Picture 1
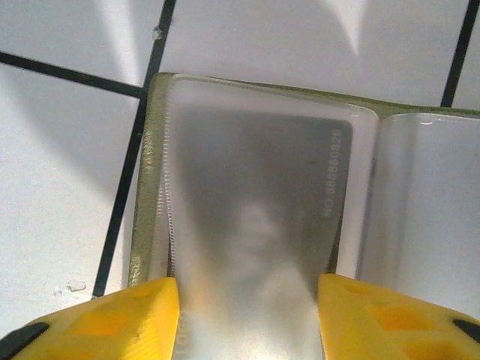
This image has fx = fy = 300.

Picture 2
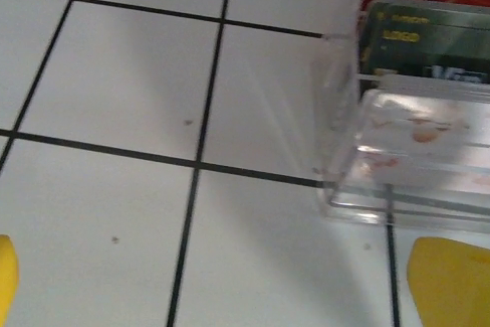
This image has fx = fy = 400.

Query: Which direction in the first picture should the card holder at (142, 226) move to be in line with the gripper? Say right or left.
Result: right
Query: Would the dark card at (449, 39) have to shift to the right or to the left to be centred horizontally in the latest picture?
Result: left
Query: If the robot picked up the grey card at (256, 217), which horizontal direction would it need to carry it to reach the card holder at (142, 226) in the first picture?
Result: left
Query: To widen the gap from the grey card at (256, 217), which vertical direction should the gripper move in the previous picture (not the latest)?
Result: down
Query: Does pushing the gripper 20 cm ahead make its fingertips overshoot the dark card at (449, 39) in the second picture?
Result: yes
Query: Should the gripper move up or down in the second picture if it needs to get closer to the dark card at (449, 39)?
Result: up
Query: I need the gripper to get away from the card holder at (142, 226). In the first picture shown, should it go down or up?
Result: down
